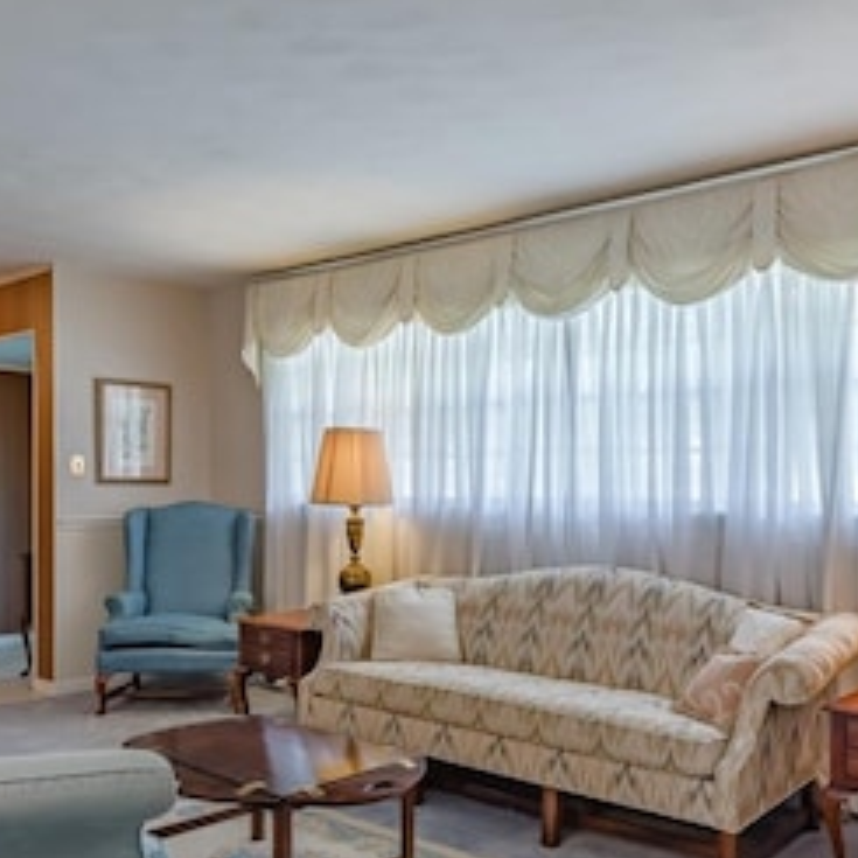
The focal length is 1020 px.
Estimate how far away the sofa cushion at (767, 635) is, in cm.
357.8
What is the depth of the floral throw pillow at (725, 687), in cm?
329.2
